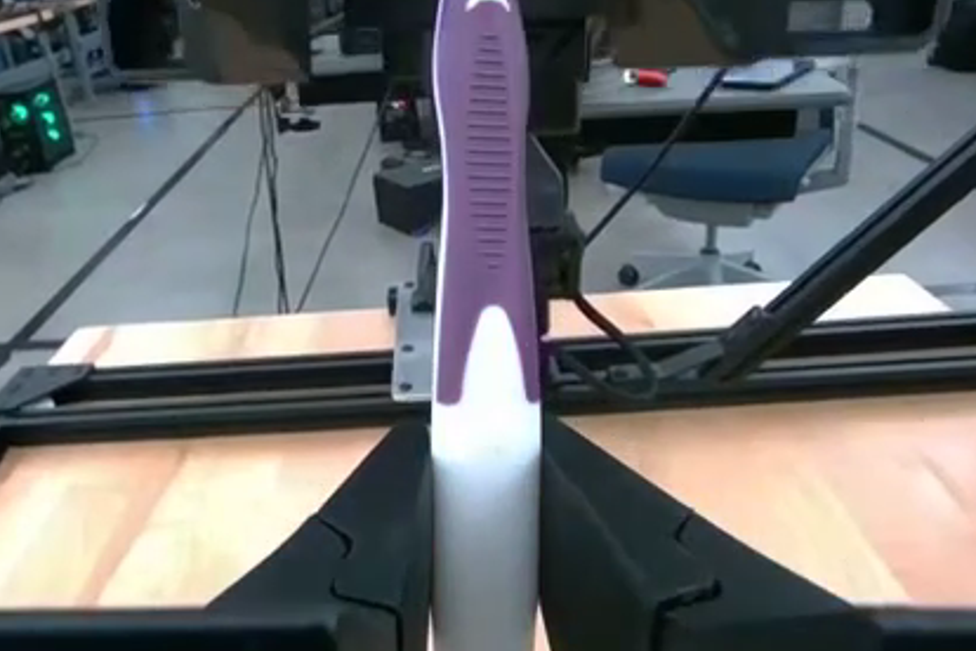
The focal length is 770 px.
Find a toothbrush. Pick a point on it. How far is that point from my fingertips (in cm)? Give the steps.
Where the fingertips would meet: at (470, 445), depth: about 11.0 cm
Toothbrush: at (484, 406), depth: about 9.2 cm
Ahead = object depth - fingertip depth = 9.2 - 11.0 = -1.8 cm
Right of the fingertips: about 0.0 cm
Down from the fingertips: about -0.8 cm
Distance = sqrt(ahead^2 + right^2 + down^2) = sqrt((-1.8)^2 + 0.0^2 + (-0.8)^2) = 2.0 cm
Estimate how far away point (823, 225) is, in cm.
264.0
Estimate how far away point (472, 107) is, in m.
0.101
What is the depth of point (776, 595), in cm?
5.9
